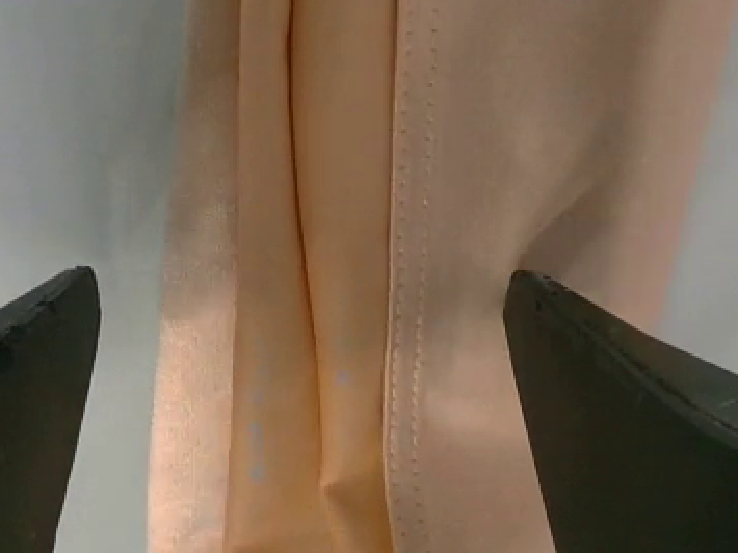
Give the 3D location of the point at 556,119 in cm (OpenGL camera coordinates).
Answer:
(3.2, 2.7, -14.0)

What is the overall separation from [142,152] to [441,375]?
0.069 m

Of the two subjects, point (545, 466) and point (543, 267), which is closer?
point (545, 466)

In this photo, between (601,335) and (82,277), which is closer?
(601,335)

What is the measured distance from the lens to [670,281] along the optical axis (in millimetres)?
179

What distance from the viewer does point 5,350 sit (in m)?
0.104

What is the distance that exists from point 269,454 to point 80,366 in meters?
0.043

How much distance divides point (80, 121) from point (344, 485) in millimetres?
86

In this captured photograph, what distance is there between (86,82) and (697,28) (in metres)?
0.106

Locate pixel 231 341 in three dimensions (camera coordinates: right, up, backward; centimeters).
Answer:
(-2.5, -1.2, -15.2)

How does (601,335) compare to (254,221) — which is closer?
(601,335)

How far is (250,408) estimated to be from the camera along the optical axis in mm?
158

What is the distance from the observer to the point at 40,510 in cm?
12.0

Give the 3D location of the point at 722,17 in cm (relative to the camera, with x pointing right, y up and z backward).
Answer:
(6.0, 4.4, -14.0)

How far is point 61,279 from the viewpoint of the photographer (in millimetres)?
135

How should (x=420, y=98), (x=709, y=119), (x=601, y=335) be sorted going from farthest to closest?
(x=709, y=119) > (x=420, y=98) > (x=601, y=335)

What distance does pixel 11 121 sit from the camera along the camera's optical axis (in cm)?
14.2

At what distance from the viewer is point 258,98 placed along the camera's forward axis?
0.431 ft

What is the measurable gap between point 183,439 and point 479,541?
6.2 centimetres

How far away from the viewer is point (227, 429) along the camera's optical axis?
0.533 ft

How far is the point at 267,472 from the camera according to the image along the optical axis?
0.166 m

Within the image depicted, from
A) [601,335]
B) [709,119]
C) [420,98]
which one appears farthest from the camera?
[709,119]
